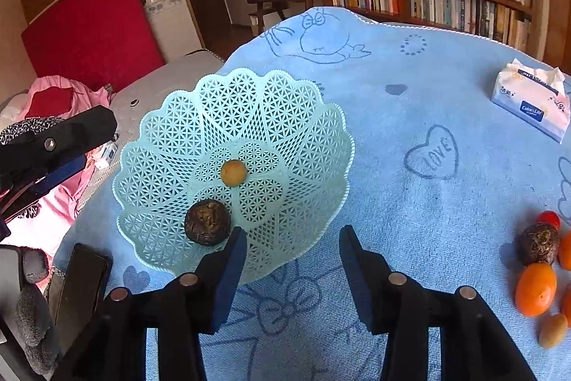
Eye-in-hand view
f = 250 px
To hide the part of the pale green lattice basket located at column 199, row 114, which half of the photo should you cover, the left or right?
left
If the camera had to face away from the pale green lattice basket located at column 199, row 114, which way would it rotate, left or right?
right
